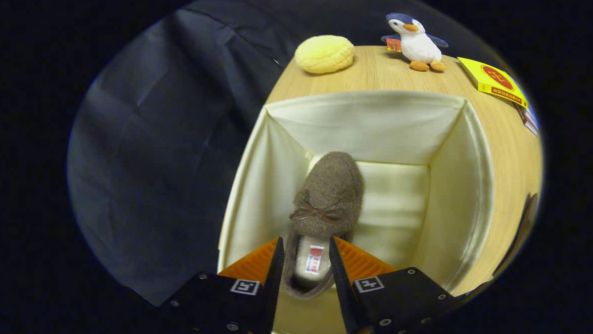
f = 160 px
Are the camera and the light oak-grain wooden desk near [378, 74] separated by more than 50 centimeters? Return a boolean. False
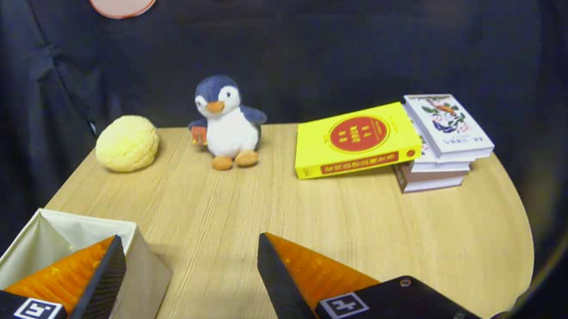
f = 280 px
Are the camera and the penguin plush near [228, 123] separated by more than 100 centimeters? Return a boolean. False
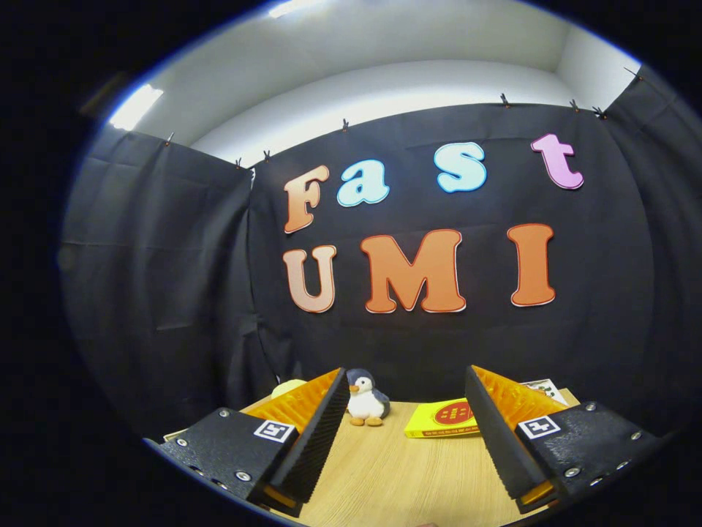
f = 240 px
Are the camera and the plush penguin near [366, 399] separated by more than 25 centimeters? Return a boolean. True
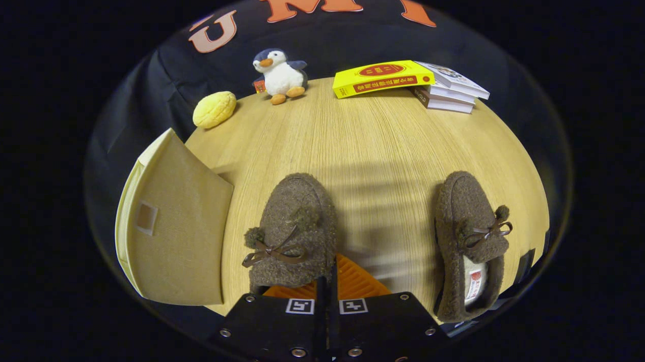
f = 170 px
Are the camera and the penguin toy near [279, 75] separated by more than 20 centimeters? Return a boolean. True
